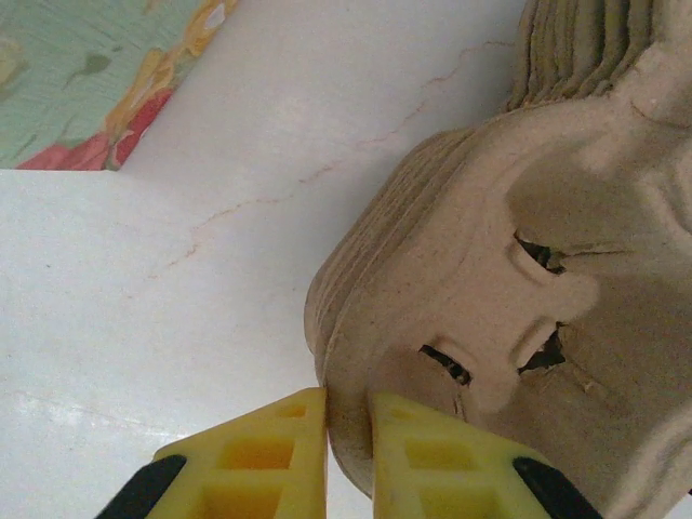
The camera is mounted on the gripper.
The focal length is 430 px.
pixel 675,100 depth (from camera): 9.0 cm
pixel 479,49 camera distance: 17.3 cm
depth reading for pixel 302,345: 18.1 cm
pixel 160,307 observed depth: 17.2 cm
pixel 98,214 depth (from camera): 16.4 cm
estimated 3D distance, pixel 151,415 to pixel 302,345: 7.0 cm
